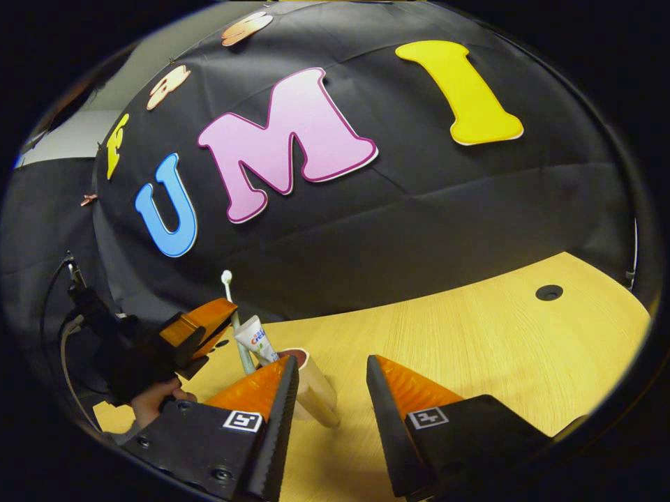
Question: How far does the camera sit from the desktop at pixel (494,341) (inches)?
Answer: 8.5 inches.

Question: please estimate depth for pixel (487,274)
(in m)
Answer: The depth is 0.395 metres.

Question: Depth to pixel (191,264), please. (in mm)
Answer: Somewhere near 587 millimetres.

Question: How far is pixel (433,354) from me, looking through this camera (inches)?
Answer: Maybe 10.1 inches.

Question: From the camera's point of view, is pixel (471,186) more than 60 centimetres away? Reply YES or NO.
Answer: NO.

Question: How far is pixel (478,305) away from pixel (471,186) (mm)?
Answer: Somewhere around 243 millimetres.

